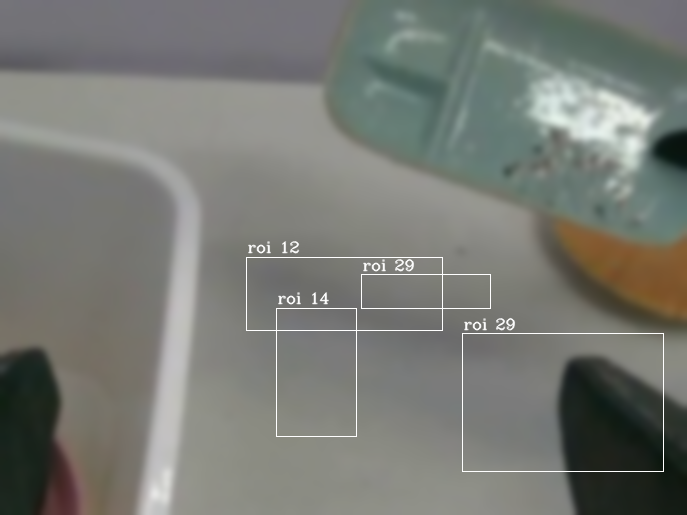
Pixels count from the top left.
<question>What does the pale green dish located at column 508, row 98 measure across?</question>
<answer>110 mm</answer>
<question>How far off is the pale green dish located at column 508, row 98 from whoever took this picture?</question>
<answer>500 mm</answer>
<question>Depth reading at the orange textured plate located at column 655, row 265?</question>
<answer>755 mm</answer>
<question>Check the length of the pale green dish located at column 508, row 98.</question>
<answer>181 mm</answer>
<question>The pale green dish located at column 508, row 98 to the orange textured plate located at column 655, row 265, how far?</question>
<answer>317 mm</answer>
